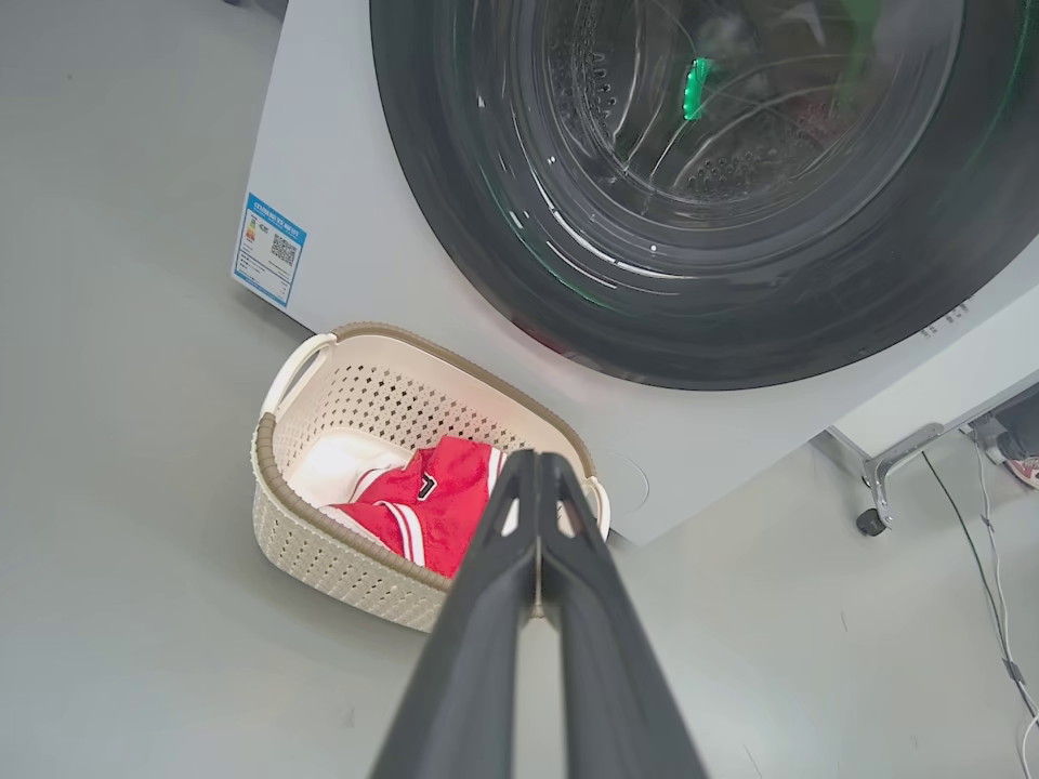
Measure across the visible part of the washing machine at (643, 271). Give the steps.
True span ~ 67.0 cm
Endpoints: (233, 271), (1001, 271)
Span in the image = 1001 - 233 = 768 px
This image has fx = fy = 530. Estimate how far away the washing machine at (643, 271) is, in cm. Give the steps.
Distance = focal length * true span / span in the image = 530 * 67.0 / 768 = 46.2 cm
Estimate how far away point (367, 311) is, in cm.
54.9
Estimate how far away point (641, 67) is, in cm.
40.3
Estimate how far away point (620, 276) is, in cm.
43.7
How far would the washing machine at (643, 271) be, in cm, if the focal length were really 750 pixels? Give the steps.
Distance = focal length * true span / span in the image = 750 * 67.0 / 768 = 65.4 cm
